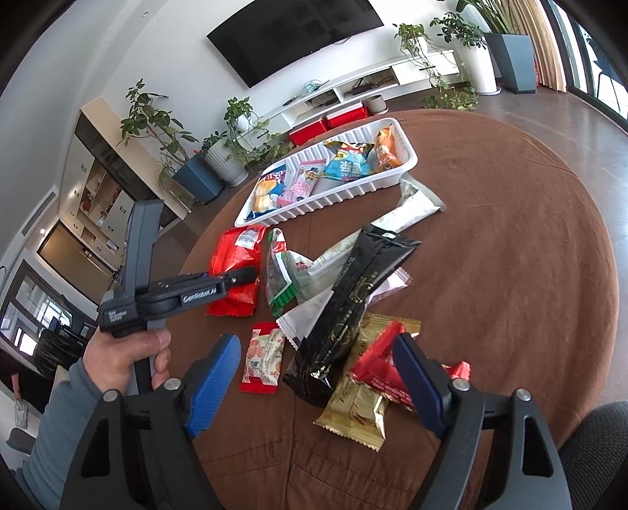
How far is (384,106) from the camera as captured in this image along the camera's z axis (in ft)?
4.960

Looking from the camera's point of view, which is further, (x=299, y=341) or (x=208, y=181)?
(x=208, y=181)

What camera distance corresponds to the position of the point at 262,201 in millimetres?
336

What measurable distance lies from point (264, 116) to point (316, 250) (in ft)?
6.660

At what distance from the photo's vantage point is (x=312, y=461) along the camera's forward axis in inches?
4.93

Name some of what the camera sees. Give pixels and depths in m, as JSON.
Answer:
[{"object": "small red-and-white packet", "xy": [264, 359], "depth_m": 0.186}, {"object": "gold packet", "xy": [353, 412], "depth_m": 0.124}, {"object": "brown round table", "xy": [511, 236], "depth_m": 0.145}, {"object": "white packet", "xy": [412, 203], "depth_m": 0.185}, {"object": "red wrapper", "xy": [377, 365], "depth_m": 0.122}, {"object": "long black packet", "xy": [353, 298], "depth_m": 0.154}]

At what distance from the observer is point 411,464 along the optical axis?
9.7 cm

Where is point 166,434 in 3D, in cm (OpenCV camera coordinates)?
(-4.2, 4.6, 4.6)

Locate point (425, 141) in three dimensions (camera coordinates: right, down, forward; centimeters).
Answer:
(15.9, -18.7, 28.0)

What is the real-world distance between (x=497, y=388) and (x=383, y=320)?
3.60 inches

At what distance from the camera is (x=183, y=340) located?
0.304 metres

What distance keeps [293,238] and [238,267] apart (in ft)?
0.280

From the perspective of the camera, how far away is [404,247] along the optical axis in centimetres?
15.8

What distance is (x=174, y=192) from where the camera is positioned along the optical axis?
7.802ft

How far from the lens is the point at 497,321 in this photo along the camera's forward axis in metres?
0.121

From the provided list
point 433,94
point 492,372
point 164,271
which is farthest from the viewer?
point 164,271

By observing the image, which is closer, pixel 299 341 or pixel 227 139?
pixel 299 341

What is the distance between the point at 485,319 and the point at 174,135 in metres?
2.645
